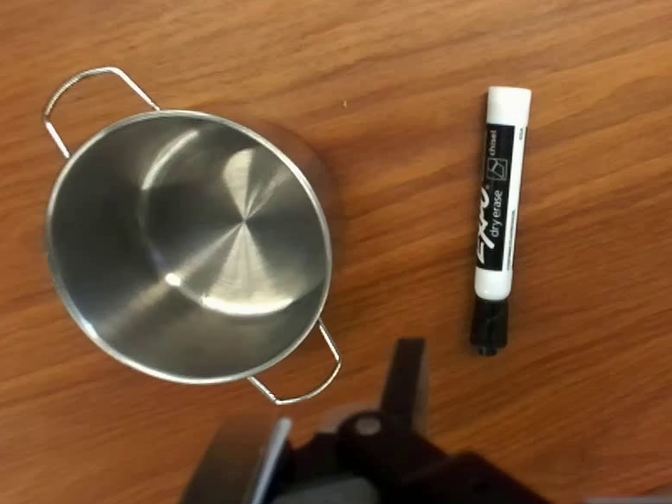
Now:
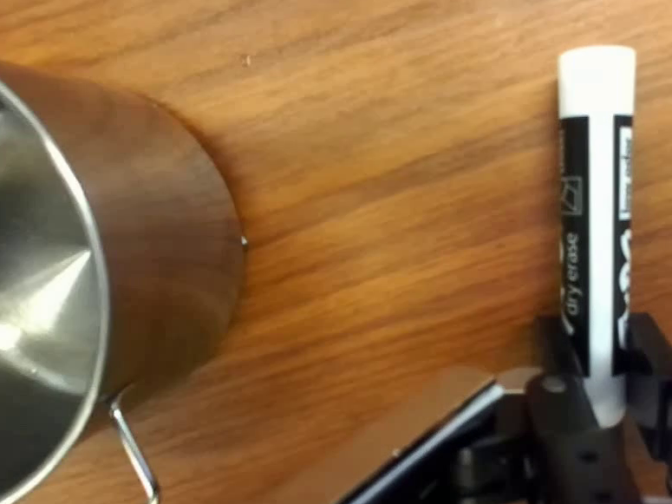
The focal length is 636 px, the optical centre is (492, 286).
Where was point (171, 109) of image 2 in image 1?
[294, 133]
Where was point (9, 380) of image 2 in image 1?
[186, 307]
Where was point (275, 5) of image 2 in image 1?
[363, 70]
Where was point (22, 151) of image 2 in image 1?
[193, 159]
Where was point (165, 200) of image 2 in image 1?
[323, 198]
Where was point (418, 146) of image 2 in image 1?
[451, 157]
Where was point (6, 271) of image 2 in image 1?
[180, 237]
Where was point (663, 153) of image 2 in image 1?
[595, 162]
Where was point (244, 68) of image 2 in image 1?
[343, 109]
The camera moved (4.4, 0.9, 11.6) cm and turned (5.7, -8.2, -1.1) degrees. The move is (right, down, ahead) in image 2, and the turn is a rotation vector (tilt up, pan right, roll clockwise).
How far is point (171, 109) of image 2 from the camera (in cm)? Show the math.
Same point in image 1: (294, 133)
Lens distortion: small
With the camera's turn undone = (294, 133) rotated by (-5.7, 8.2, 1.1) degrees = (395, 200)
Disparity in x = 395 - 171 = 224 px
Pixels from centre = 395 - 492 = -97 px
Depth = (focal length * move right - pixels from centre * move ahead) / disparity = (636 * 4.4 - (-97) * 11.6) / 224 = (2798.4 - (-1125.2)) / 224 = 3923.6 / 224 = 17.5 cm
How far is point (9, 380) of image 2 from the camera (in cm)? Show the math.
Same point in image 1: (186, 307)
Lens distortion: small
With the camera's turn undone = (186, 307) rotated by (-5.7, 8.2, 1.1) degrees = (289, 363)
Disparity in x = 289 - 9 = 280 px
Pixels from centre = 289 - 492 = -203 px
Depth = (focal length * move right - pixels from centre * move ahead) / disparity = (636 * 4.4 - (-203) * 11.6) / 280 = (2798.4 - (-2354.8)) / 280 = 5153.2 / 280 = 18.4 cm
